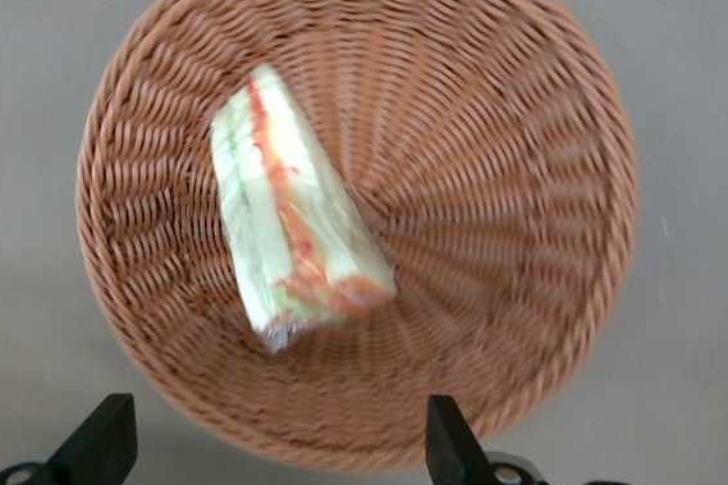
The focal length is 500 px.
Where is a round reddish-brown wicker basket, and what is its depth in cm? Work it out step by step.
Position in the image: (459, 99)
Opposite edges: (77, 199), (633, 199)
Size in pixels = 633 - 77 = 556 px
Physical size: about 29.1 cm
Distance = focal length * physical size / size in pixels = 500 * 29.1 / 556 = 26.2 cm
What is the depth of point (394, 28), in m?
0.277
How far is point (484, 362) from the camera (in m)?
0.299
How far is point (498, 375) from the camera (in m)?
0.289
